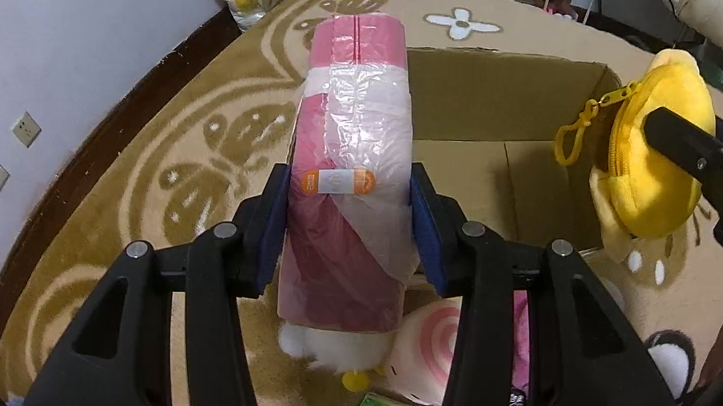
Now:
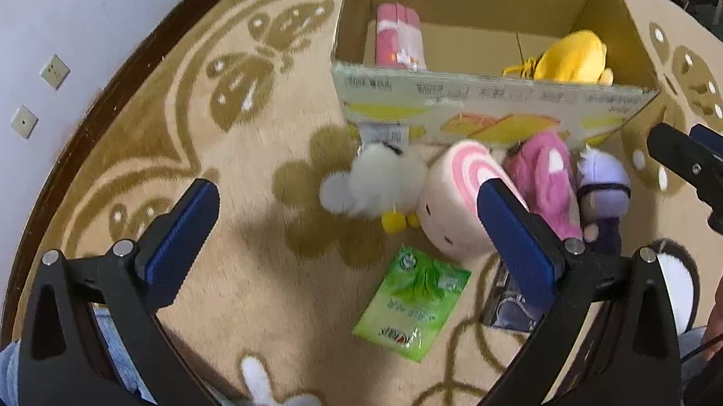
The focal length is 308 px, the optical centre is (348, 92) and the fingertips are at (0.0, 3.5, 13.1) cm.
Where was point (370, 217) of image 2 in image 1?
[331, 373]
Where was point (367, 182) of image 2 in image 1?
[326, 346]
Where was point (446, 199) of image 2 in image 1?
[413, 367]
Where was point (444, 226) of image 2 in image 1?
[411, 387]
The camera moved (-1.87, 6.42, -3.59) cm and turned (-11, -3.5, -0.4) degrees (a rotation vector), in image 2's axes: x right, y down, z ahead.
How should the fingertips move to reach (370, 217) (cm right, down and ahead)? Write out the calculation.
In image 1: (331, 373)
Lens distortion: too large to triangulate
Depth ≈ 20.7 cm
Right of the camera ≈ 1.6 cm
Down from the camera ≈ 8.9 cm
From the fingertips = (right, down, depth) - fingertips = (1.6, 8.9, 20.7) - (0.0, 3.5, 13.1) = (1.6, 5.4, 7.6) cm
Between the fingers? no
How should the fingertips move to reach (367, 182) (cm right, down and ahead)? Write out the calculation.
In image 1: (326, 346)
Lens distortion: too large to triangulate
Depth ≈ 20.3 cm
Right of the camera ≈ 1.3 cm
Down from the camera ≈ 6.1 cm
From the fingertips = (right, down, depth) - fingertips = (1.3, 6.1, 20.3) - (0.0, 3.5, 13.1) = (1.3, 2.6, 7.2) cm
Between the fingers? no
